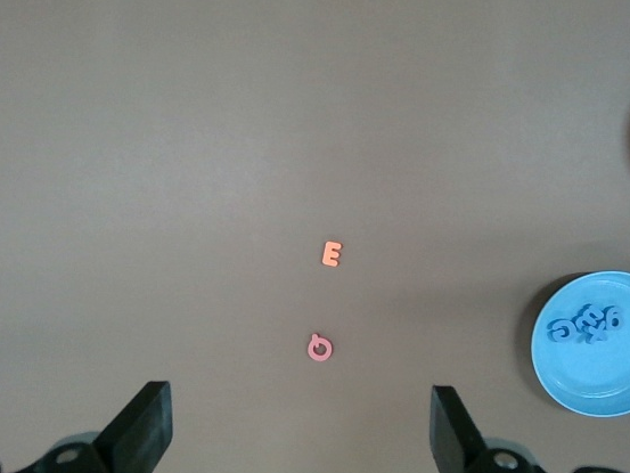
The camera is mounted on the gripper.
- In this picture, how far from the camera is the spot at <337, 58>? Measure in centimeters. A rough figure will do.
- 58 centimeters
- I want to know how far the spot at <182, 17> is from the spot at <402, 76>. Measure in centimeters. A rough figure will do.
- 30 centimeters
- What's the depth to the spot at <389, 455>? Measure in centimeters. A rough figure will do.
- 62 centimeters
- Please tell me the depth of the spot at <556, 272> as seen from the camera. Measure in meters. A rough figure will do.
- 0.58 meters
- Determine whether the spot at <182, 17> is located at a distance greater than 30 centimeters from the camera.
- Yes
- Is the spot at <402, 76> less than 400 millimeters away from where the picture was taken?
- No
